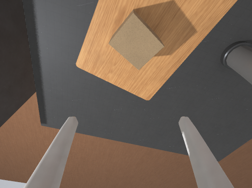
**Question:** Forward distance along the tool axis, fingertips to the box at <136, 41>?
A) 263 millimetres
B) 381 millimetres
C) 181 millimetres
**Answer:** A) 263 millimetres

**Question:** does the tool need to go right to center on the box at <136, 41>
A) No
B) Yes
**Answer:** B) Yes

